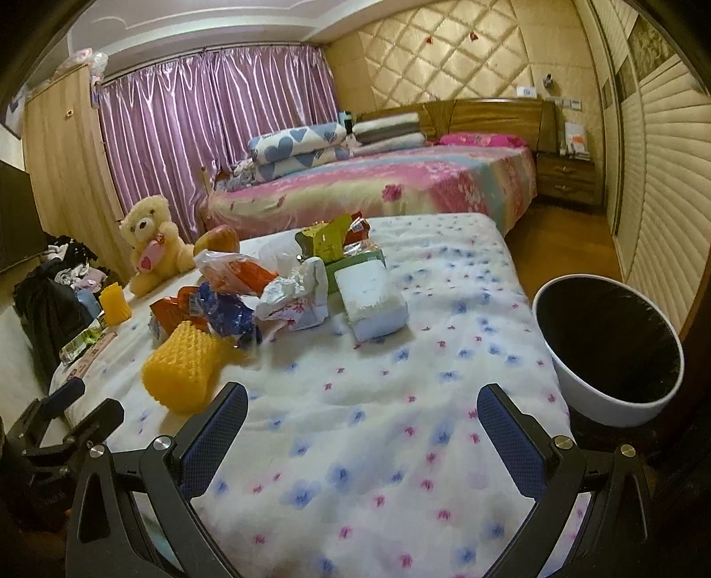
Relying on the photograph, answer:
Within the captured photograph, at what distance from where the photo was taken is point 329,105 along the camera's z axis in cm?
278.7

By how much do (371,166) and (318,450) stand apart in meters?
1.163

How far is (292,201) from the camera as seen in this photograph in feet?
3.342

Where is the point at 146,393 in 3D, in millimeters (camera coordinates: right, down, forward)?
(-229, 94, 215)

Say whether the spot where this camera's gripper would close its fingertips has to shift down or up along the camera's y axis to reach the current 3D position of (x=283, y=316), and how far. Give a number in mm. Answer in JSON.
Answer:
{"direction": "up", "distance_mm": 27}

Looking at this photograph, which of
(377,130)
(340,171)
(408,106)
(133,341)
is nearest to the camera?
(133,341)

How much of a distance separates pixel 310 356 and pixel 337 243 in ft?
0.429

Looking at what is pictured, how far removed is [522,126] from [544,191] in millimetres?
625

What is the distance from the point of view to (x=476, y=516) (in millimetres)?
98

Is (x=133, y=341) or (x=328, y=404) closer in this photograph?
(x=328, y=404)

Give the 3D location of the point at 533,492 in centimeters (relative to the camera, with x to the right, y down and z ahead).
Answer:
(5.2, 5.6, 5.6)

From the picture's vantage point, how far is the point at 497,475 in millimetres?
113

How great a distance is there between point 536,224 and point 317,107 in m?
2.800

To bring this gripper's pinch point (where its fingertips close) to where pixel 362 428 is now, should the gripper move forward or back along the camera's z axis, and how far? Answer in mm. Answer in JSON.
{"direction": "forward", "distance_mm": 29}

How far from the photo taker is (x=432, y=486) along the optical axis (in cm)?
11.9

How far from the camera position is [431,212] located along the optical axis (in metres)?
0.682

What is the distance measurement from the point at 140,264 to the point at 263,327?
0.451 meters

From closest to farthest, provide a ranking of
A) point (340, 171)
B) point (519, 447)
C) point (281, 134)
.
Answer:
point (519, 447)
point (340, 171)
point (281, 134)

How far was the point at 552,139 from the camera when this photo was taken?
1549mm

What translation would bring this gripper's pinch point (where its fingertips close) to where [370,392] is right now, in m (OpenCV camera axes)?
(0.005, 0.023, 0.052)

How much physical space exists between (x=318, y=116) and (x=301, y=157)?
169.2 centimetres

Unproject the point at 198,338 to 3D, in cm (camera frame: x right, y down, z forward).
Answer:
(-14.4, 2.9, 21.1)

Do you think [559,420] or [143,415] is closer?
[559,420]

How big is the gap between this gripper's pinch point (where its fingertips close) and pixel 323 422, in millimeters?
61

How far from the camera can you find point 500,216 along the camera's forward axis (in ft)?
3.296

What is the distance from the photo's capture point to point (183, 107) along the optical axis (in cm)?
164.4

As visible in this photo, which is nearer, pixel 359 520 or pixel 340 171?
pixel 359 520
